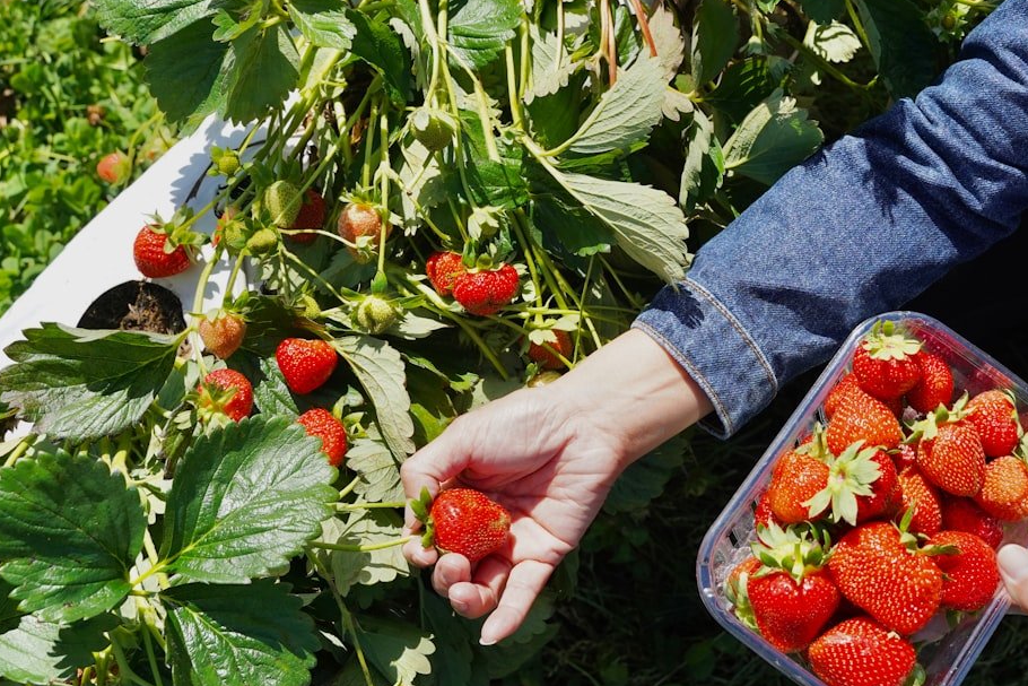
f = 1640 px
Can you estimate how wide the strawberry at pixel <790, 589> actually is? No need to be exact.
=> 0.04 m
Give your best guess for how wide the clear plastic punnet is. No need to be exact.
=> 0.13 m
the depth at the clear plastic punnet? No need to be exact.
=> 0.75 m
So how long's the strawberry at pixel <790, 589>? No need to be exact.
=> 0.05 m
